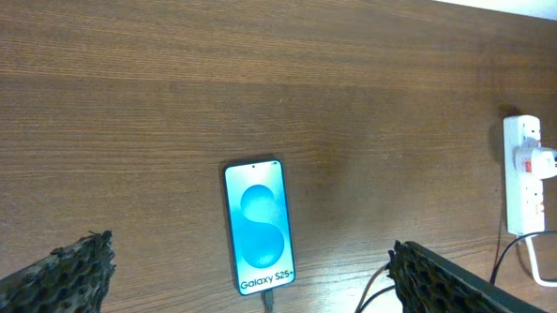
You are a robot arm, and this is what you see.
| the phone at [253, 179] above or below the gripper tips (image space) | Above. |
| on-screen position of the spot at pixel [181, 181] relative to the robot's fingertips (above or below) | Above. |
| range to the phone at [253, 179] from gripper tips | 0.276 m. |
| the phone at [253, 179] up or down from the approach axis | Down. |
